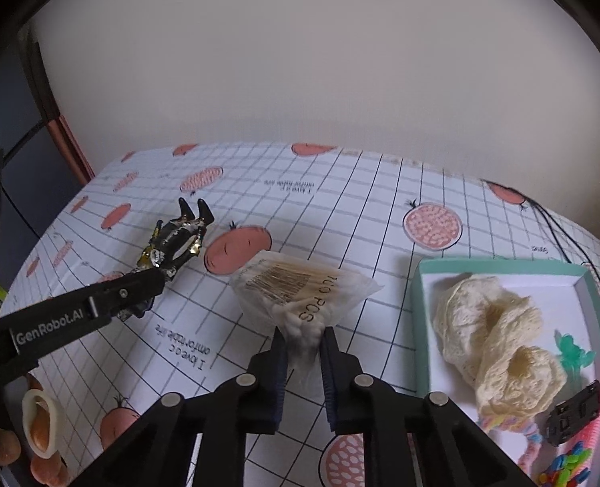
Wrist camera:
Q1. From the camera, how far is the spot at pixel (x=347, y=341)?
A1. 6 in.

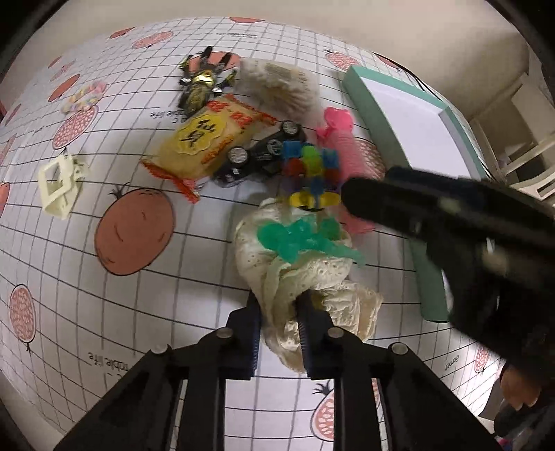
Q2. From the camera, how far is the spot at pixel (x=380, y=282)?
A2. 7 in.

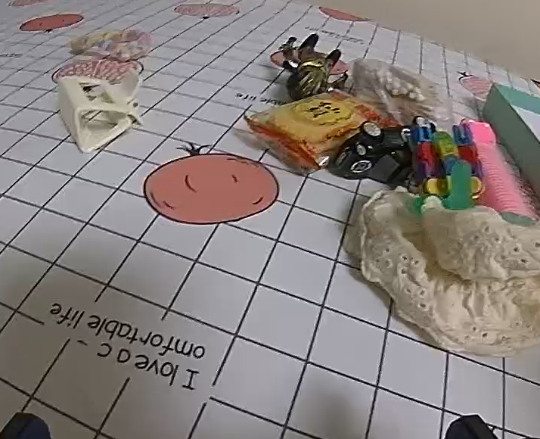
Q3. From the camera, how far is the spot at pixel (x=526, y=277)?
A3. 8 in.

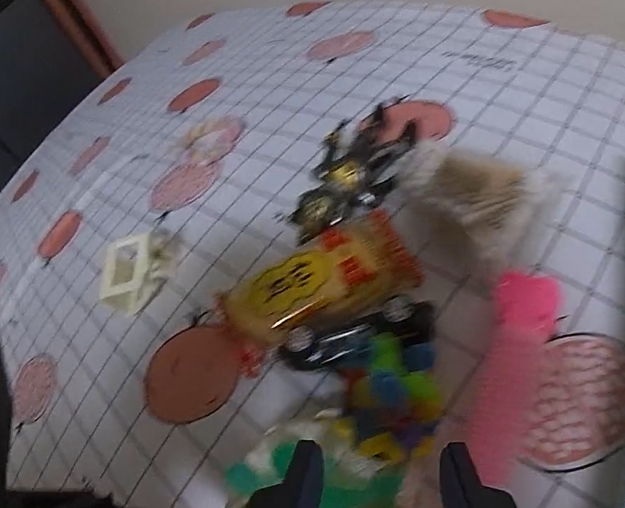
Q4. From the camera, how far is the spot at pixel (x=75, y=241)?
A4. 15 in.

